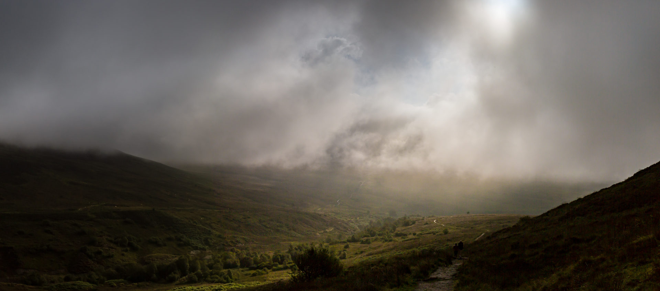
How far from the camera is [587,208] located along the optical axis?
34.5 meters

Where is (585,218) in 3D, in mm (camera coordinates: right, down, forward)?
(26139, 7516, 30484)

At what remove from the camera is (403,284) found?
21.6m

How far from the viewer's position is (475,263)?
25.5 meters

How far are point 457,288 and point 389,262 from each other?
816 inches

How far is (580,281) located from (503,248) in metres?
17.5

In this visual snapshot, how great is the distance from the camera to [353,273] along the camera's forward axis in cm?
3169

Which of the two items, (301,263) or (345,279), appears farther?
(301,263)

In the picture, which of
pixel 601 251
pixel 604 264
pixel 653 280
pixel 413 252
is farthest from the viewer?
pixel 413 252

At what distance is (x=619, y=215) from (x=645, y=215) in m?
4.59

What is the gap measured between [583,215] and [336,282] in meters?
28.4

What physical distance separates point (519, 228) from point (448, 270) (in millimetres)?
22790

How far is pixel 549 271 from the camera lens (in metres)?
17.2

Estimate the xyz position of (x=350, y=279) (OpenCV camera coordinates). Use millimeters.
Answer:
(1793, 11767, 26094)

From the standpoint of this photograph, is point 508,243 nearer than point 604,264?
No

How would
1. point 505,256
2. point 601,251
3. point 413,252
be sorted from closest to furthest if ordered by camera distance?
point 601,251
point 505,256
point 413,252

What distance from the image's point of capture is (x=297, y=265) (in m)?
36.6

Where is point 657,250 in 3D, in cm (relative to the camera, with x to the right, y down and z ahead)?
(1393, 445, 1266)

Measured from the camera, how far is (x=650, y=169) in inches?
1553

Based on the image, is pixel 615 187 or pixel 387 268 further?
pixel 615 187

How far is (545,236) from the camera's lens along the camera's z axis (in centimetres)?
2650

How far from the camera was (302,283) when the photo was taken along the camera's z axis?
32.7 metres

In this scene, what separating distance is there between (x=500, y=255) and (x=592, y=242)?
7.25 meters
